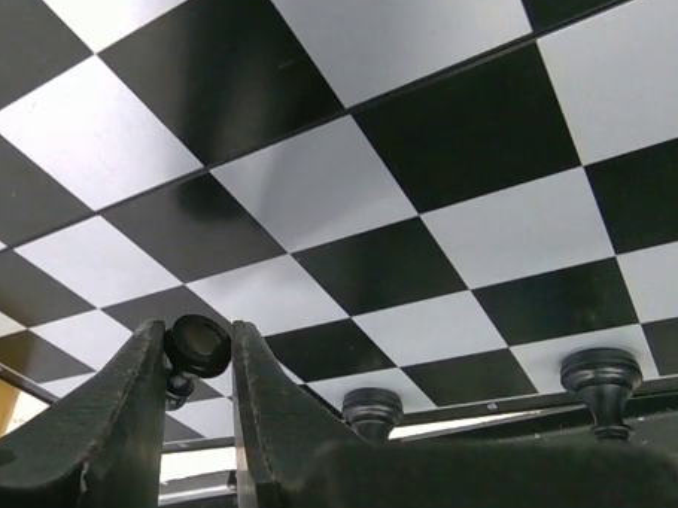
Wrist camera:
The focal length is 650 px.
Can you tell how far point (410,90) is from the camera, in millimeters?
About 112 mm from the camera.
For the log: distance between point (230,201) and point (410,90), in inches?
roughly 1.8 in
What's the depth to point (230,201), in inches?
Close to 5.4 in.
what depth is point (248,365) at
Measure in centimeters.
It's roughly 10.9 cm from the lens.
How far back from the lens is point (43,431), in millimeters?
Roughly 78 mm.
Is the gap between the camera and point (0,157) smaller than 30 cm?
Yes.
